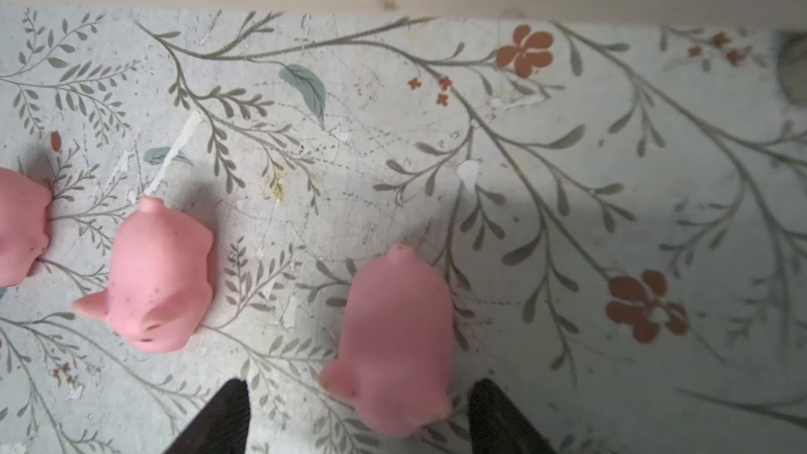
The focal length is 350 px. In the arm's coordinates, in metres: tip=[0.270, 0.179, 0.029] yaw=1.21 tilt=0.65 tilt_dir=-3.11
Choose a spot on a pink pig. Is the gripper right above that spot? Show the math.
Pink pig: at (390, 371)
Going straight down, the gripper lands at: (356, 398)
Gap right in the image ≈ 0.011 m
Gap up in the image ≈ 0.008 m
Image right, in the arm's axes = (cos(yaw), sin(yaw)) = (cos(1.21), sin(1.21)) = (0.353, 0.936)
Image up, in the arm's axes = (-sin(yaw), cos(yaw)) = (-0.936, 0.353)
Move = gap right × image right + gap up × image up = 0.011 × (0.353, 0.936) + 0.008 × (-0.936, 0.353) = (-0.004, 0.013) m
Goal = tip + move = (0.270, 0.179) + (-0.004, 0.013) = (0.266, 0.192) m
Length of the move = √((-0.004)² + 0.013²) = 0.014 m
Lined up (within 0.02 m)? 0.014 < 0.02, so yes
